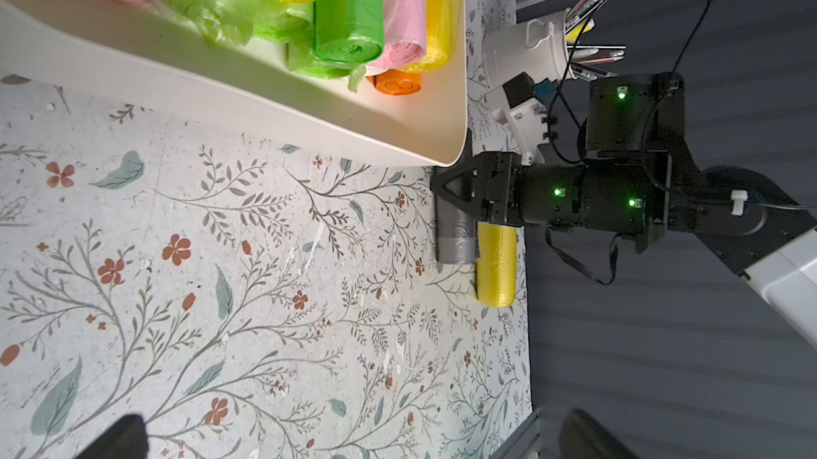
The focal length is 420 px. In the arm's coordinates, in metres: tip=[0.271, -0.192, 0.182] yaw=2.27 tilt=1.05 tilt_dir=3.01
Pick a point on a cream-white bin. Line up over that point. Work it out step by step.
Cream-white bin: at (67, 38)
Going straight down, the gripper lands at: (74, 348)
Gap right in the picture ≈ -0.039 m
Gap up in the picture ≈ 0.102 m
Picture right, in the arm's axes = (cos(yaw), sin(yaw)) = (cos(2.27), sin(2.27)) = (-0.644, 0.765)
Picture up, in the arm's axes = (-sin(yaw), cos(yaw)) = (-0.765, -0.644)
Move = gap right · picture right + gap up · picture up = -0.039 · (-0.644, 0.765) + 0.102 · (-0.765, -0.644) = (-0.053, -0.096) m
Goal = tip + move = (0.271, -0.192) + (-0.053, -0.096) = (0.218, -0.288) m
Distance to move = √((-0.053)² + (-0.096)²) = 0.110 m
Already lined up (within 0.02 m)? 0.110 ≥ 0.02, so no
